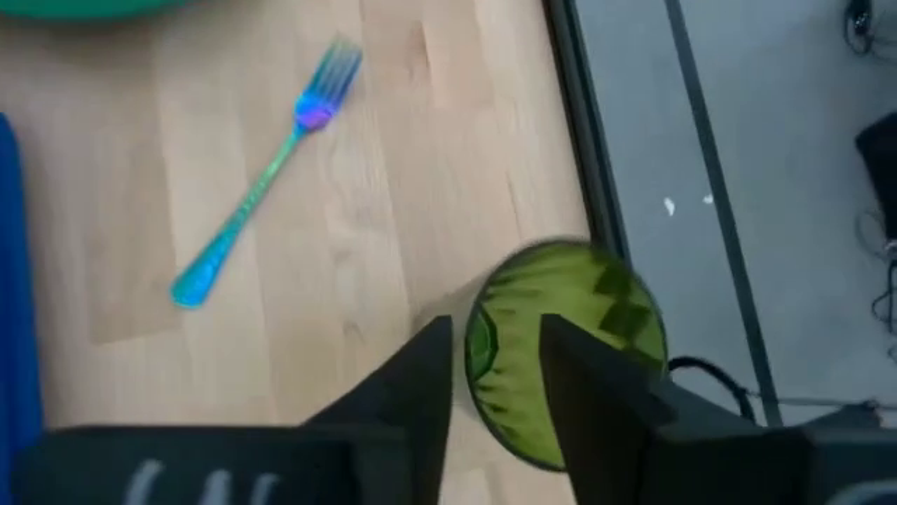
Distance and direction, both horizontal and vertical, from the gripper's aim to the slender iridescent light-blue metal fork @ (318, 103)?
left: 103 millimetres and up: 44 millimetres

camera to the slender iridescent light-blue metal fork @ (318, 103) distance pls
313 millimetres

